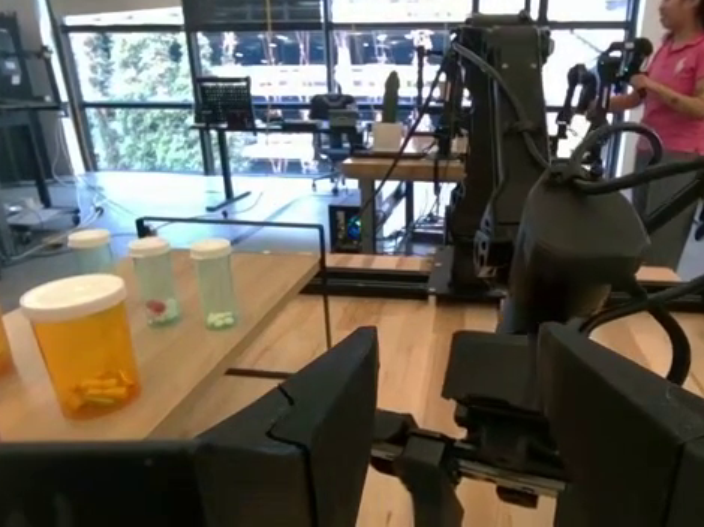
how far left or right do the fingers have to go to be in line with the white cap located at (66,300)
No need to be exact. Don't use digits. Left: eighteen centimetres
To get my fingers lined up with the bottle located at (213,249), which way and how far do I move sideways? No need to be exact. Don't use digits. Left: fifteen centimetres
